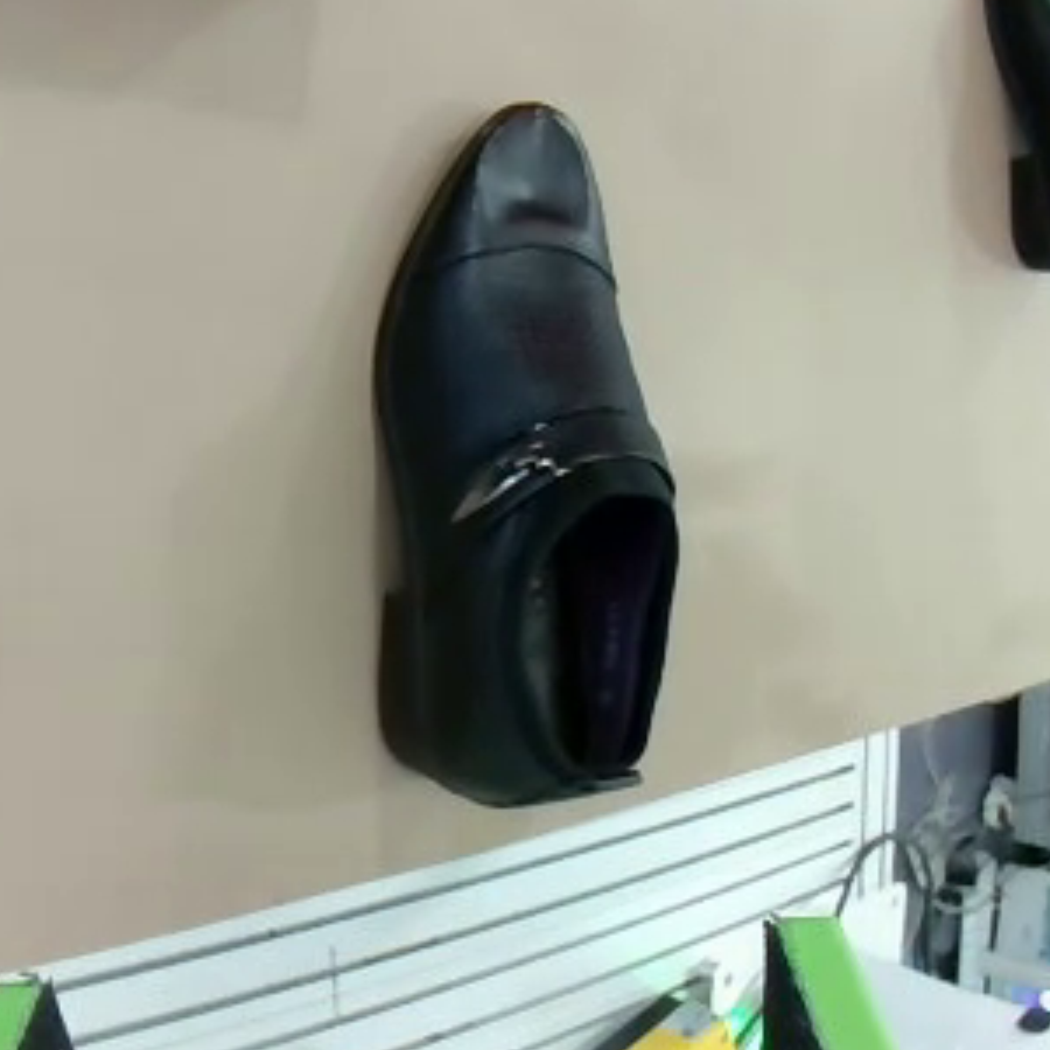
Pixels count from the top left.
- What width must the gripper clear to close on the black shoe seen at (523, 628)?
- about 0.101 metres
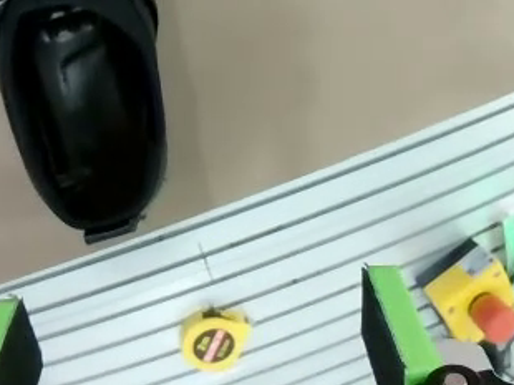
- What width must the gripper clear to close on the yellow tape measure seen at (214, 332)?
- about 0.058 metres
